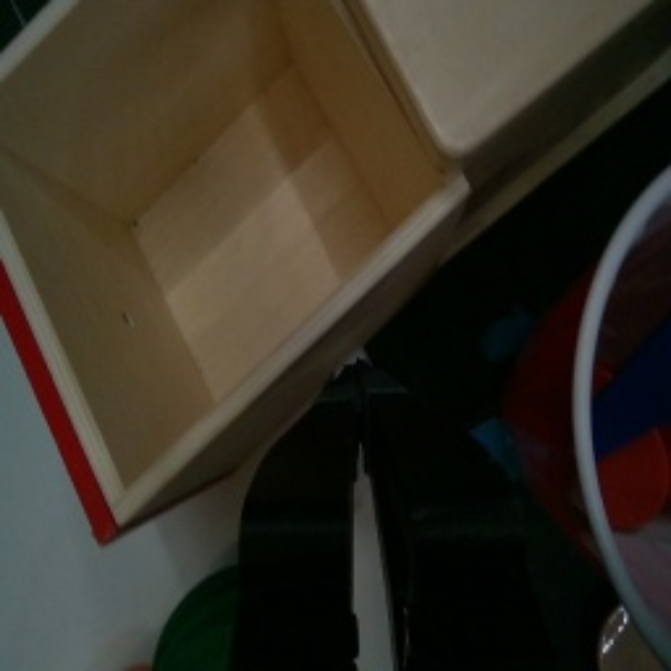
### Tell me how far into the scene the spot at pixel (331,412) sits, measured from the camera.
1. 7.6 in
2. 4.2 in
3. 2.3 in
2

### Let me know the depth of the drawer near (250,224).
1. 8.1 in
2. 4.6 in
1

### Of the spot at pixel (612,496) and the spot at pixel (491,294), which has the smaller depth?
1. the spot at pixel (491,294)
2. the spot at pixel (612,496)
2

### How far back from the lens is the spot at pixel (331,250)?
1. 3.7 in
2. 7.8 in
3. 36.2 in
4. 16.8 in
2

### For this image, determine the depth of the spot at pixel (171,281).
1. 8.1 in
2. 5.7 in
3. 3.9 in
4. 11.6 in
1

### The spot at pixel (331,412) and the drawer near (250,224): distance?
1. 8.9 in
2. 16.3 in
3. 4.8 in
3

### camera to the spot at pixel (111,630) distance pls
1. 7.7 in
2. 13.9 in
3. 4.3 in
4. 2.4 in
1

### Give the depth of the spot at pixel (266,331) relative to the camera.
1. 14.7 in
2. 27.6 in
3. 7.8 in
3

